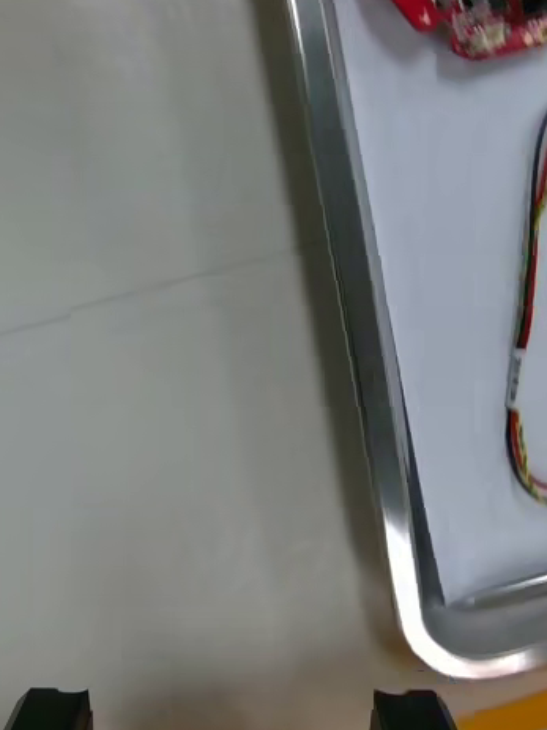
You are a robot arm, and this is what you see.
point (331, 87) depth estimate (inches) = 8.7
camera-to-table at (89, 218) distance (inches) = 8.7
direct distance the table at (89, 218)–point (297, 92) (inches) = 3.4
